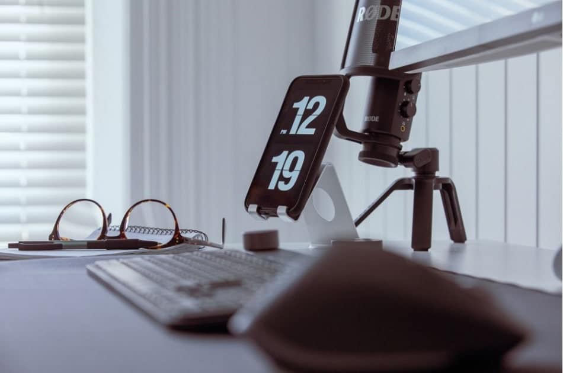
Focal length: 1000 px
**Question:** What's the end-to-end length of the smartphone at (297, 145)?
**Answer:** 14.4 cm or so.

**Question:** How much length does the pen at (85, 244) have?
**Answer:** That's around 13.3 cm.

**Question:** Length of the eyeglasses at (125, 229)?
**Answer:** 17.0 cm or so.

**Question:** depth of the eyeglasses at (125, 229)
**Answer:** Approximately 98.3 cm.

**Question:** At what distance from the camera does the smartphone at (297, 145) appear?
**Answer:** Looks like 91.6 cm.

